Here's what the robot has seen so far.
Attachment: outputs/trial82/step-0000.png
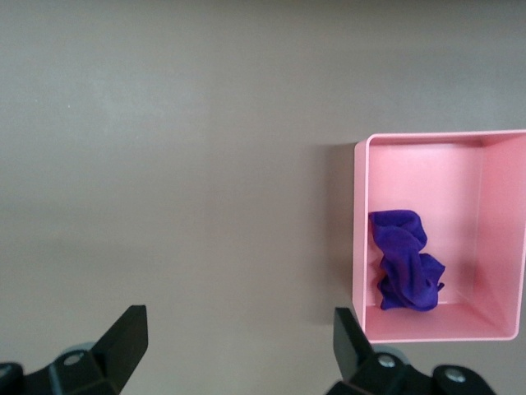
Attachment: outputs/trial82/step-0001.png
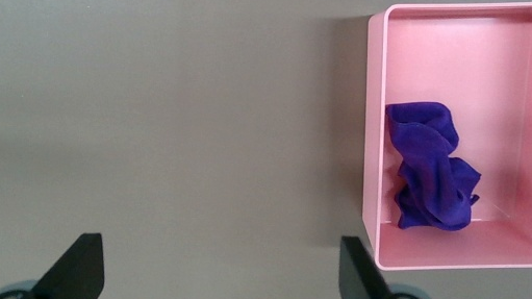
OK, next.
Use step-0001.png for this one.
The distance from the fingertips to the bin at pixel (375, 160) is 378 mm.
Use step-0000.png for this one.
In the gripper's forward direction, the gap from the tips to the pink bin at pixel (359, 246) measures 344 mm.
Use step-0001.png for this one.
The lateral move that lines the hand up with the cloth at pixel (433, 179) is 245 mm right.
